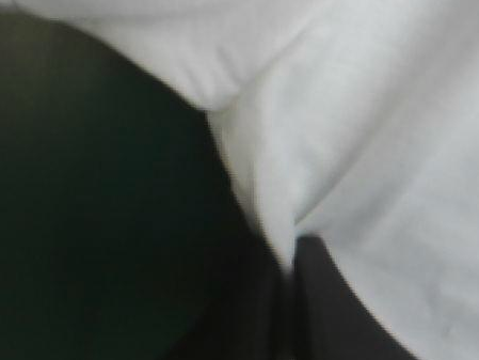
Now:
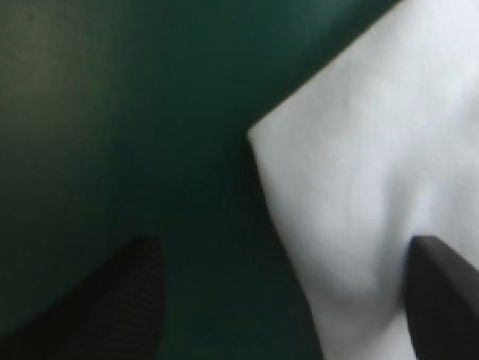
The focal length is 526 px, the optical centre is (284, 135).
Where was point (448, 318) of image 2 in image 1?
on the gripper
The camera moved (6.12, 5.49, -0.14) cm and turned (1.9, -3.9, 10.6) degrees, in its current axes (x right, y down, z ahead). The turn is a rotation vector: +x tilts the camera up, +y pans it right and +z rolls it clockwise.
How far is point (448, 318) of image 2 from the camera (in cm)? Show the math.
Match in image 1: it moves with the camera, so can't triangulate
Estimated depth ≈ 9.5 cm
